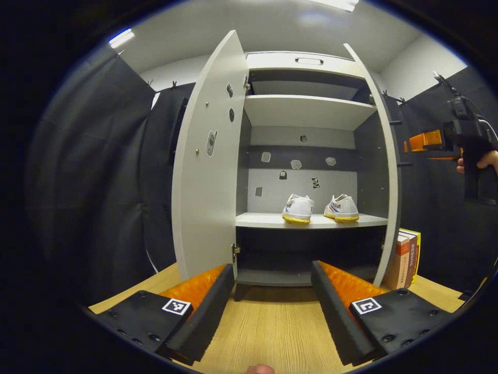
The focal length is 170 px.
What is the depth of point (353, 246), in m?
0.663
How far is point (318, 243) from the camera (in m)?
0.687
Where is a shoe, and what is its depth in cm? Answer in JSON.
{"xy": [296, 212], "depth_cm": 41.7}
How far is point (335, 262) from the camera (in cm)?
54.5
